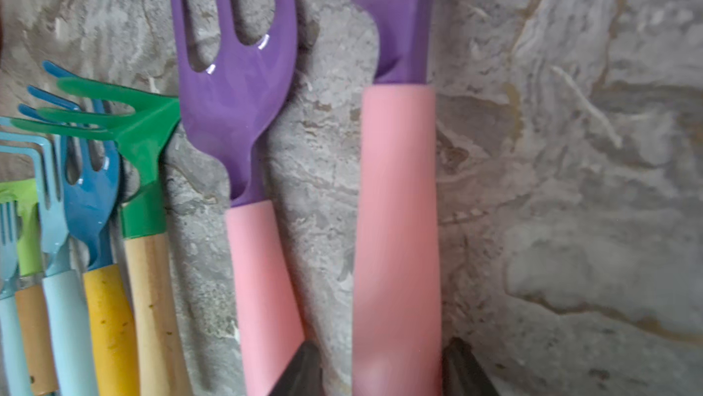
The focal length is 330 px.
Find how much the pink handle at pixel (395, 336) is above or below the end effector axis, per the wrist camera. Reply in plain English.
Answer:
Looking through the wrist camera, the vertical separation between the gripper's forward line and the pink handle at pixel (395, 336) is 1.8 cm up.
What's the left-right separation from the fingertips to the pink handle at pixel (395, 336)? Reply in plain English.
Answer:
Seen from the wrist camera, the pink handle at pixel (395, 336) is offset from the fingertips by 0.2 cm to the right.
